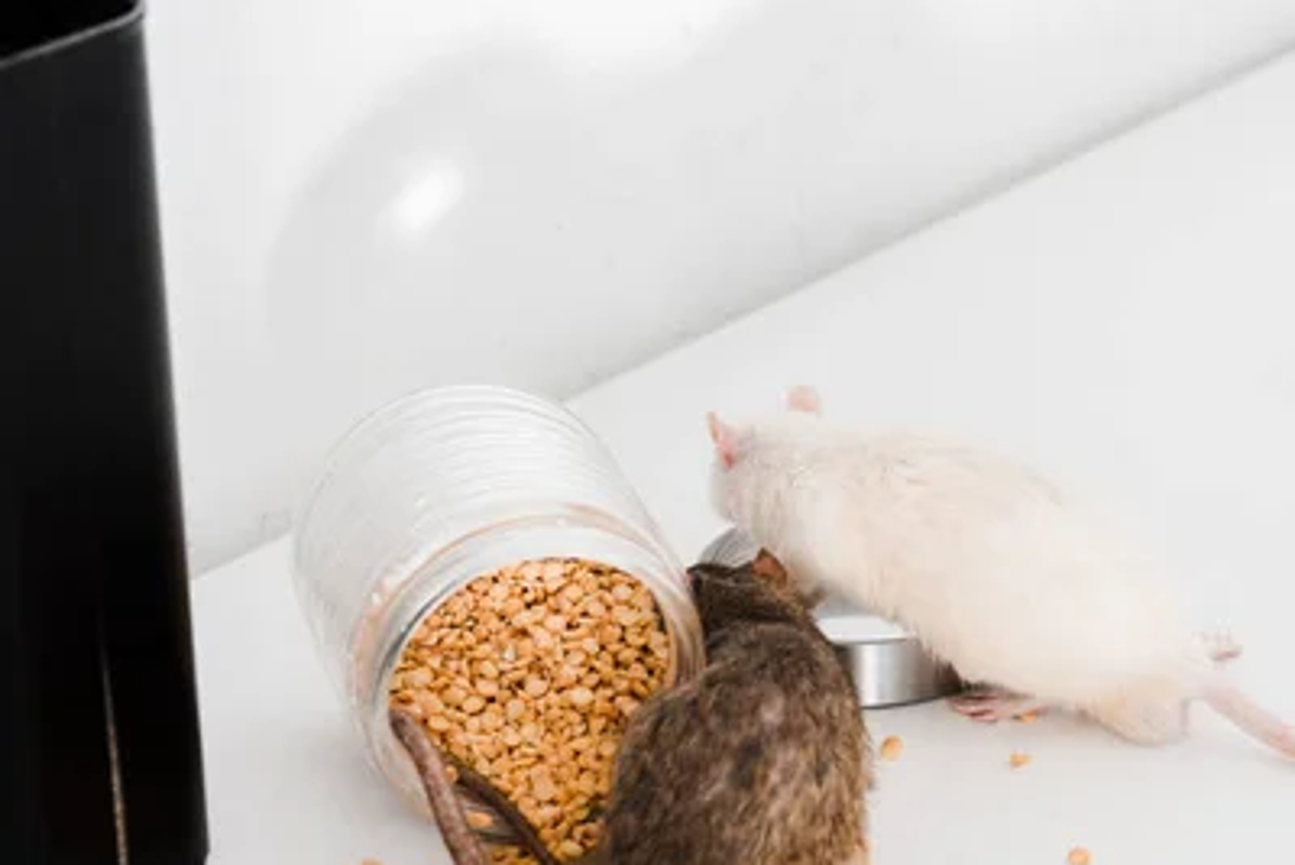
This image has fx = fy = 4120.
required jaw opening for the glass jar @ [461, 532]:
4.0 inches.
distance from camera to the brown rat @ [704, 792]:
46.5 inches.
